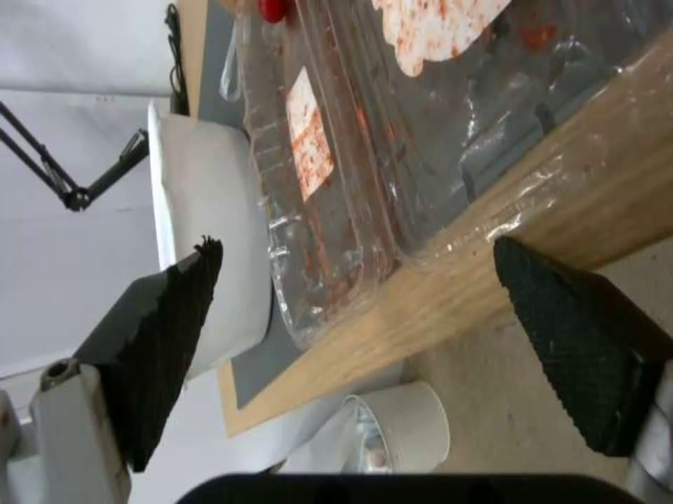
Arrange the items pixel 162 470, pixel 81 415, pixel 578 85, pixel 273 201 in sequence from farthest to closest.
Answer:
pixel 162 470 → pixel 273 201 → pixel 578 85 → pixel 81 415

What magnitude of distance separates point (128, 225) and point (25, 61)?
44.7cm

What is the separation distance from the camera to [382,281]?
18.4cm

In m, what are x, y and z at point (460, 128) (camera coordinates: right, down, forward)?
(0.047, -0.036, 0.132)

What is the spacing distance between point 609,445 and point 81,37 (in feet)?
3.258

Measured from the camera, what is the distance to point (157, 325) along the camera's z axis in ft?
0.270

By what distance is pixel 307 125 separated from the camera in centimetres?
20.6

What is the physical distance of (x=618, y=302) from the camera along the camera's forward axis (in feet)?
0.272

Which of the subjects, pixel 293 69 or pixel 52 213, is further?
pixel 52 213

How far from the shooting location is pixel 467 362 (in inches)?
39.45

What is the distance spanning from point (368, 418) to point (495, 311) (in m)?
0.987

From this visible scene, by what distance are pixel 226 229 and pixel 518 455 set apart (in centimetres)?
92.8

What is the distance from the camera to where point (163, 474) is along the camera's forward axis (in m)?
0.919

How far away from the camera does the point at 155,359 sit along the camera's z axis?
0.265 ft

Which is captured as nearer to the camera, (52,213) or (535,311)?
(535,311)

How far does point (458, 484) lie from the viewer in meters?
0.048

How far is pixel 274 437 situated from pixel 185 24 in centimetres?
87.7

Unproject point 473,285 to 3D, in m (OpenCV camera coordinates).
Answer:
(0.054, 0.010, 0.136)

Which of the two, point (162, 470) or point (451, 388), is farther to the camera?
point (451, 388)

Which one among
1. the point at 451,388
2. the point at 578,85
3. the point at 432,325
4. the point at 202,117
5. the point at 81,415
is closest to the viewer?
the point at 81,415

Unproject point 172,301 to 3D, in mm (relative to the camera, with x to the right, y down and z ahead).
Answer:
(-44, 10, 90)

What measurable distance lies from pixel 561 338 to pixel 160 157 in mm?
283

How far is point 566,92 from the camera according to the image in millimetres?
100
